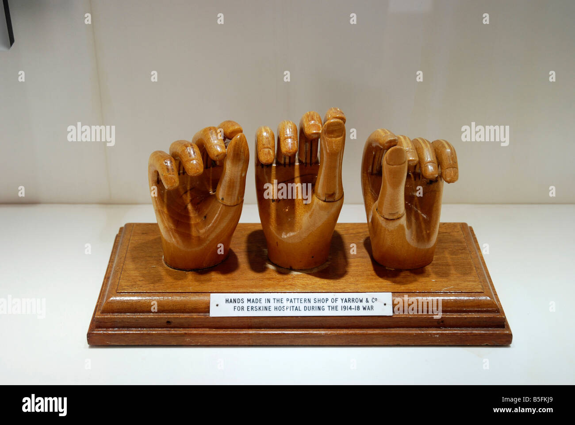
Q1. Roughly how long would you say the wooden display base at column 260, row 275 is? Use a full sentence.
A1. In the real world, the longest dimension of the wooden display base at column 260, row 275 is about 37.5 centimetres.

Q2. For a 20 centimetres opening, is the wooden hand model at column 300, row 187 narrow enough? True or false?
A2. true

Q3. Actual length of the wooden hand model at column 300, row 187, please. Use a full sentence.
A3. Based on the photo, the length of the wooden hand model at column 300, row 187 is estimated at 14.9 centimetres.

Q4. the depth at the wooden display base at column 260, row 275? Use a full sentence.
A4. The distance between the lens and the wooden display base at column 260, row 275 is 98.4 centimetres.

